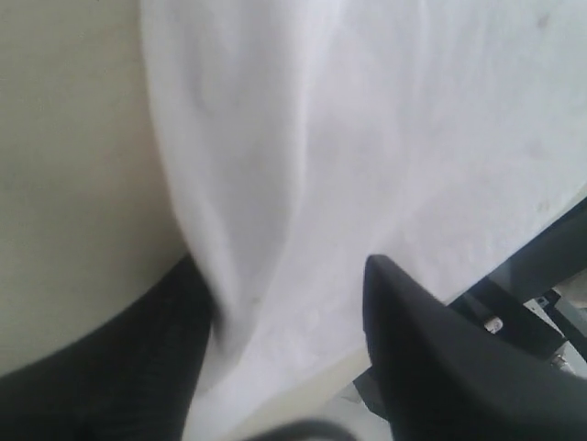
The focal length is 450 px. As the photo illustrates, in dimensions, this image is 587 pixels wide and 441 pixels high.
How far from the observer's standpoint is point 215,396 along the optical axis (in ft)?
0.497

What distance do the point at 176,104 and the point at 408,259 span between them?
0.112m

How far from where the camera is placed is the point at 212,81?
99mm

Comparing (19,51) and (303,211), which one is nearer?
(19,51)

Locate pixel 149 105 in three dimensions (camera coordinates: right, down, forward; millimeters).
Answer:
(-30, -20, 94)

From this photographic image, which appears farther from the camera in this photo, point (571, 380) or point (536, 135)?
point (536, 135)

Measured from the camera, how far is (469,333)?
0.086 metres

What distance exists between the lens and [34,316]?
0.103 metres

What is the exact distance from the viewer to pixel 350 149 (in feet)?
0.432

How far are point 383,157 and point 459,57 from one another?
0.122 ft

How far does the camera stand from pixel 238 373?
0.153 meters

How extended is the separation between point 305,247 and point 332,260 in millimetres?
15

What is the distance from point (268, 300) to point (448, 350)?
7.3 cm

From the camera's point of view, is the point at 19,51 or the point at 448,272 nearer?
the point at 19,51

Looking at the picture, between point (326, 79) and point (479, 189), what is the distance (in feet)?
0.318

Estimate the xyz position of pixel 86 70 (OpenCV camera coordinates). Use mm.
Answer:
(-38, -24, 84)

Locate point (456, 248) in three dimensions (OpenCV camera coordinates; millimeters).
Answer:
(66, 20, 183)

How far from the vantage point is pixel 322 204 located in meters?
0.137

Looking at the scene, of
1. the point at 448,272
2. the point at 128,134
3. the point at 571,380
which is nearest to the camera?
the point at 571,380

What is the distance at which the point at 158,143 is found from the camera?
9.9 centimetres

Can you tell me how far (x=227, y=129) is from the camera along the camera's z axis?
0.107 meters

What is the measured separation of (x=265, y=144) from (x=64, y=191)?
0.046 m

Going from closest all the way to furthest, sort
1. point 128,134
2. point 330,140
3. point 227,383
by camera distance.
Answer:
point 128,134
point 330,140
point 227,383
